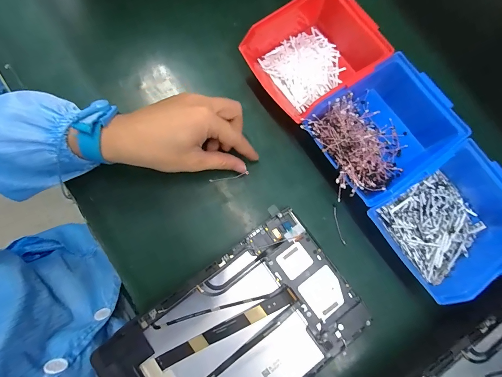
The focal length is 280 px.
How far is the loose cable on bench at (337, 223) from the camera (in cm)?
34.0
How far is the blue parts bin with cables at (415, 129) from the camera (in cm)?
32.3
